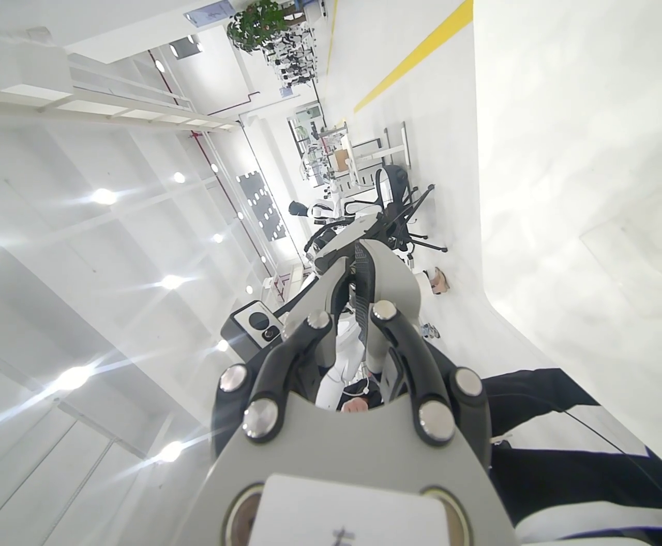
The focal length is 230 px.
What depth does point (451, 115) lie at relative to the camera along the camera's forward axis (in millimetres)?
1565

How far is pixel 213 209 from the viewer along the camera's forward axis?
236.63 inches

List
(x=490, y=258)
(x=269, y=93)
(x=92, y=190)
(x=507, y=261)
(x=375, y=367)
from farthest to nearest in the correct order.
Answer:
1. (x=269, y=93)
2. (x=92, y=190)
3. (x=490, y=258)
4. (x=507, y=261)
5. (x=375, y=367)

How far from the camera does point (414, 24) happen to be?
1.712m

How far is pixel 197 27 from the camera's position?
4.050 meters

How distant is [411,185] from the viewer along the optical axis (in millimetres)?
2710

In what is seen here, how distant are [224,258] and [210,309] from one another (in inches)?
56.22

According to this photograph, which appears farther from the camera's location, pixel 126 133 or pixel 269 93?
pixel 269 93

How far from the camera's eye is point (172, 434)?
12.445 feet

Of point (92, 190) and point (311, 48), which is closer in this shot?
point (92, 190)

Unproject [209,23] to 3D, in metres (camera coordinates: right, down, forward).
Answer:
(-2.474, -4.043, 4.011)

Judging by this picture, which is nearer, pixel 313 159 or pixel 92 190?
pixel 92 190

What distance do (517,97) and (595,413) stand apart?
145.3 cm

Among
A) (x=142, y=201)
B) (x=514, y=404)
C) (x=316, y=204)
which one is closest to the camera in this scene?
(x=514, y=404)

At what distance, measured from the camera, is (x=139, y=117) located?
4429 millimetres

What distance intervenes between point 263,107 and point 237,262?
4382mm

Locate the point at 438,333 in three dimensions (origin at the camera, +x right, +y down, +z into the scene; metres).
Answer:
(1.227, 1.089, 3.205)

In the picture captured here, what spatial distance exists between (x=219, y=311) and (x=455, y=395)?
5.904 m

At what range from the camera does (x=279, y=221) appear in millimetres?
7120

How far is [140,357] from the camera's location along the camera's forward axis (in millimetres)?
3591

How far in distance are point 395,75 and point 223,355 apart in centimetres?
551.3

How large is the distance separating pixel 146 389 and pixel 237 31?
620.4 centimetres

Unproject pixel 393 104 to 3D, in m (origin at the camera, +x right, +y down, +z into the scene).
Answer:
(0.478, -1.682, 2.562)
